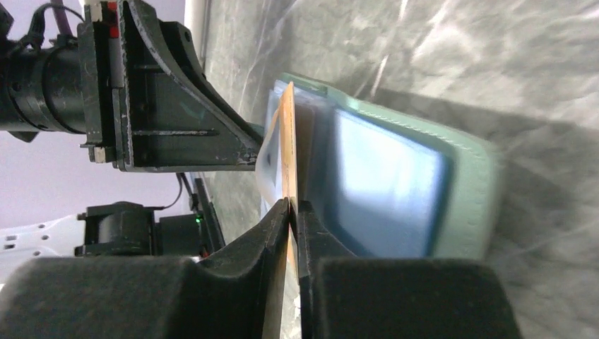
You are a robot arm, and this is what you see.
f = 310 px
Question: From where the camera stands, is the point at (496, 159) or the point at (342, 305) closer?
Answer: point at (342, 305)

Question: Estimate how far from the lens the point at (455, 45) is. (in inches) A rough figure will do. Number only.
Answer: 4

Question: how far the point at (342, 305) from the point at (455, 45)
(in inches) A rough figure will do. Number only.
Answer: 4

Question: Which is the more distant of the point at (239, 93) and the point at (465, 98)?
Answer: point at (239, 93)

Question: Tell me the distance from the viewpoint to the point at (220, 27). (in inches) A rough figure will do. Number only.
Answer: 14

